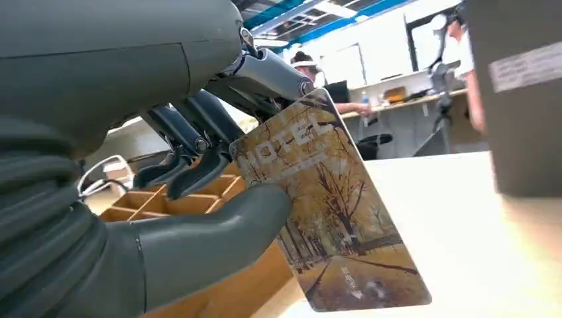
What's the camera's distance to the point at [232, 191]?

~8.6 inches

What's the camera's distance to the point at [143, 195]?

~12.5 inches

